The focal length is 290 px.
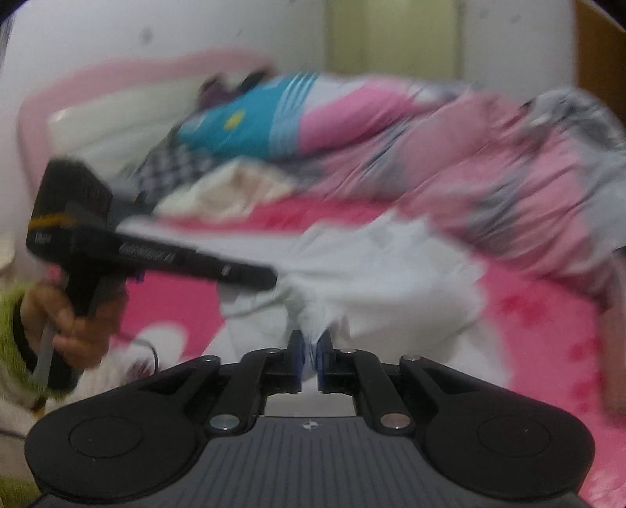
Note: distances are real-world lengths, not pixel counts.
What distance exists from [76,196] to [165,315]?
323mm

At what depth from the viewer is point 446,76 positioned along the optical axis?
62.06 inches

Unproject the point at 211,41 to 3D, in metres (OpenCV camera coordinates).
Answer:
(-0.528, -1.216, 1.148)

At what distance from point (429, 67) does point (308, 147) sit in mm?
1620

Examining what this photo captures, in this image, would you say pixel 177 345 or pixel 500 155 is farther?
pixel 500 155

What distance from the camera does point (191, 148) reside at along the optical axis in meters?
0.84

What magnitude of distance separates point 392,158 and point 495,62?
1874 mm

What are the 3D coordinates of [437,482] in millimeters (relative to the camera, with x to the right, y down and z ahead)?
(22, 37, 37)

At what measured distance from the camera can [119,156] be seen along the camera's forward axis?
3.196 feet

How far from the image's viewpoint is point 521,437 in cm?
4.2

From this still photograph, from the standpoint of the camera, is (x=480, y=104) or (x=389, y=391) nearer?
(x=389, y=391)

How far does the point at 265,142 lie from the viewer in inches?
30.20

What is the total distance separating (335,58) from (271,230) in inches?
78.17

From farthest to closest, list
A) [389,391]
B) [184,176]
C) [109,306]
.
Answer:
[184,176] > [109,306] > [389,391]

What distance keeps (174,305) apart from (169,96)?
1149mm

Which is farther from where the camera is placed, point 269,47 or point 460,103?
point 269,47

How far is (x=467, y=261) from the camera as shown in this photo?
51.5 cm

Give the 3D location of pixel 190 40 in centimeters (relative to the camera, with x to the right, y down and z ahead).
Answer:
(-60.2, -115.2, 104.7)

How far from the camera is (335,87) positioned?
2.481 ft

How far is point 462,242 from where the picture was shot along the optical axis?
1.946 feet

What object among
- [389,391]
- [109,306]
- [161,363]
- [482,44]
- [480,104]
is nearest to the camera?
[389,391]

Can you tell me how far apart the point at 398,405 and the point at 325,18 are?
8.611ft

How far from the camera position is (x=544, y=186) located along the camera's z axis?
463mm
